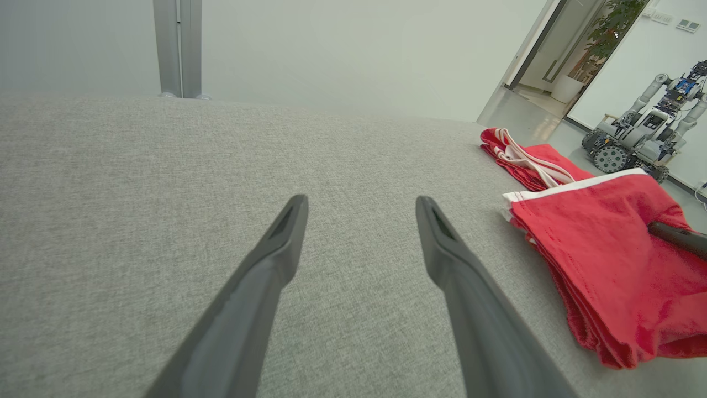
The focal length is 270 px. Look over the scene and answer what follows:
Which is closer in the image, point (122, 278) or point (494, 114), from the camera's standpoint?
point (122, 278)

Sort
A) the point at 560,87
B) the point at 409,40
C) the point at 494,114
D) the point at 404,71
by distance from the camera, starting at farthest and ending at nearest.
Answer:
the point at 560,87
the point at 494,114
the point at 404,71
the point at 409,40

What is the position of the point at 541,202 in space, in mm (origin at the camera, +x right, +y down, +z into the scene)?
(175, 12, 249)

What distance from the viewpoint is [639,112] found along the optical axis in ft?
7.113

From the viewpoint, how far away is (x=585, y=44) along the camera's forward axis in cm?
340.8

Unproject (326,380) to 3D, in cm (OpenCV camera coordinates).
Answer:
(-1.3, 8.7, 12.0)

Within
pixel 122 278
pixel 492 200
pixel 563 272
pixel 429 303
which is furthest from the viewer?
pixel 492 200

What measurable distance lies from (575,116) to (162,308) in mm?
4397

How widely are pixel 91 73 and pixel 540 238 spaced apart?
713mm

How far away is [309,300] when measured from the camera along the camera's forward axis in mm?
145

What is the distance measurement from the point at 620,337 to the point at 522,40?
1.027 meters

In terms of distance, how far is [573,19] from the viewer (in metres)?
3.332

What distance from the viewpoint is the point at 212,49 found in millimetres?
523

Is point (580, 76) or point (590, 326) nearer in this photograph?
point (590, 326)

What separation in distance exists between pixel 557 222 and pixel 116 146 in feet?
1.183

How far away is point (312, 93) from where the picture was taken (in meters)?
0.674

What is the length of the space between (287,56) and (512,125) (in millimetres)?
2686

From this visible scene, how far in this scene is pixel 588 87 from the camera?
3.142 m

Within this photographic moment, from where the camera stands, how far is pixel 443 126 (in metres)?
0.479

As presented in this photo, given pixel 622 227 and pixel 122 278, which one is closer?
pixel 122 278

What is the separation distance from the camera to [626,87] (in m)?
2.807

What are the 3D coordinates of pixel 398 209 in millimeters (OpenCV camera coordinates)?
(38, 18, 228)

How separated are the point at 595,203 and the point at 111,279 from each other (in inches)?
14.19
